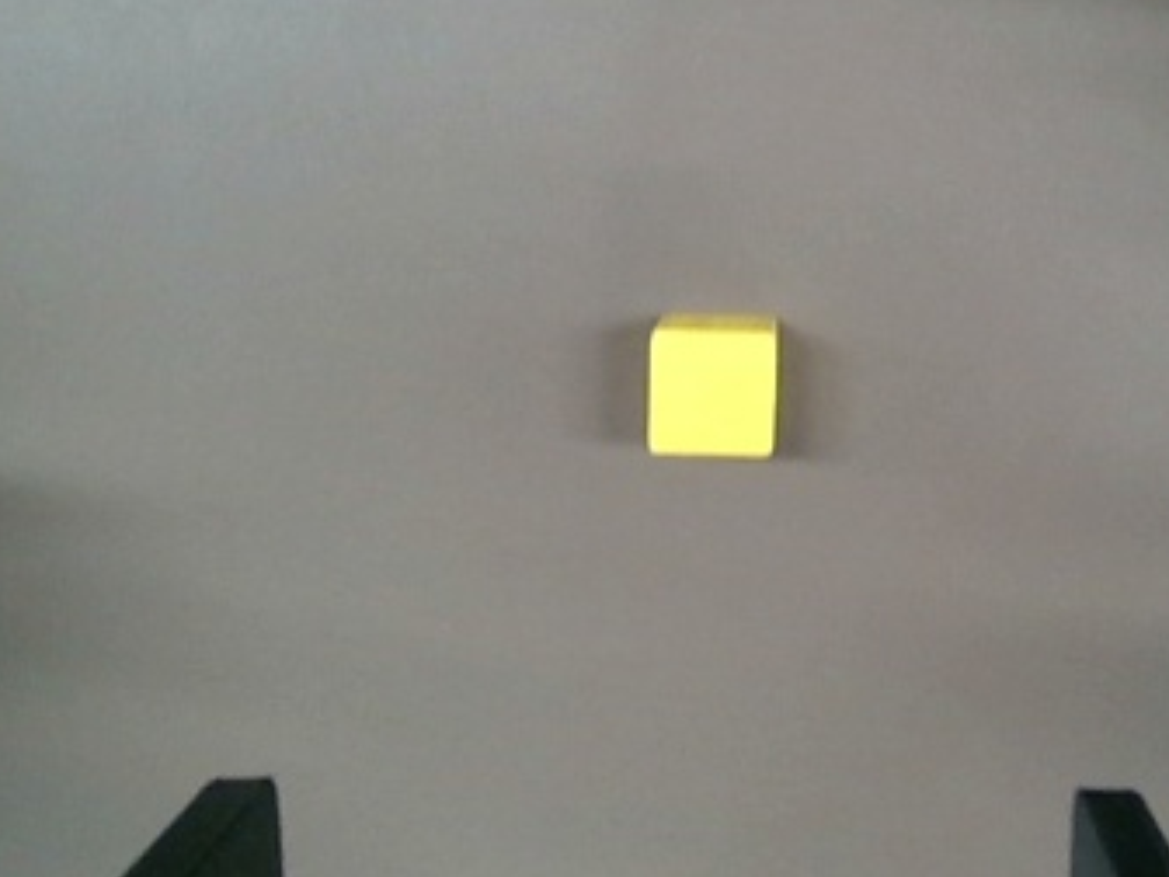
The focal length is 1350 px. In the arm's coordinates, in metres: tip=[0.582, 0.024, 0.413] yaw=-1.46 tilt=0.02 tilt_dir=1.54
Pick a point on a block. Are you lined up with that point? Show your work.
Block: pixel (714, 391)
Spot straight below the gripper: (758, 379)
Error right in the picture ~ -0.018 m
Error up in the picture ~ -0.004 m
Picture right, in the arm's axes = (cos(yaw), sin(yaw)) = (cos(-1.46), sin(-1.46)) = (0.111, -0.994)
Picture up, in the arm's axes = (-sin(yaw), cos(yaw)) = (0.994, 0.111)
Move = error right * picture right + error up * picture up = -0.018 * (0.111, -0.994) + (-0.004) * (0.994, 0.111) = (-0.006, 0.017) m
Goal = tip + move = (0.582, 0.024) + (-0.006, 0.017) = (0.576, 0.041) m
Distance to move = sqrt((-0.006)**2 + 0.017**2) = 0.018 m
Lined up (within 0.02 m)? 0.018 < 0.02, so yes
